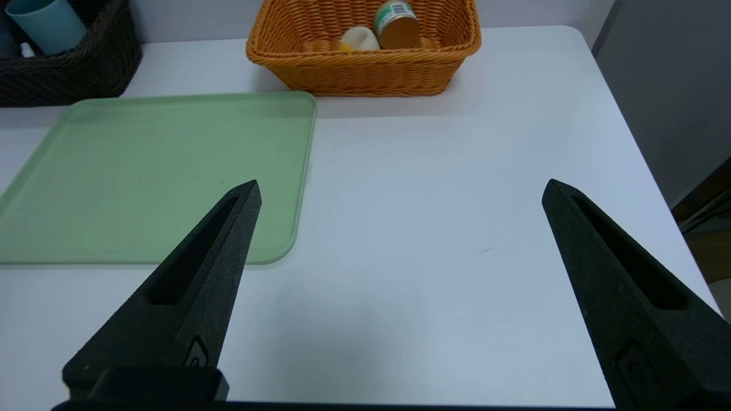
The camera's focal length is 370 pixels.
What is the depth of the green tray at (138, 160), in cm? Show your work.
Physical size ~ 38.1 cm
Opposite edges: (16, 177), (305, 177)
Apparent size = 305 - 16 = 289 px
Distance = focal length * physical size / apparent size = 370 * 38.1 / 289 = 48.8 cm
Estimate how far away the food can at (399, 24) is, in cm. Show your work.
Physical size ~ 6.3 cm
Opposite edges: (374, 24), (418, 24)
Apparent size = 418 - 374 = 44 px
Distance = focal length * physical size / apparent size = 370 * 6.3 / 44 = 53.0 cm
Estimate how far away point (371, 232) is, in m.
0.402
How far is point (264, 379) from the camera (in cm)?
32.6
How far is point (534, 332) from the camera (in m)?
0.332
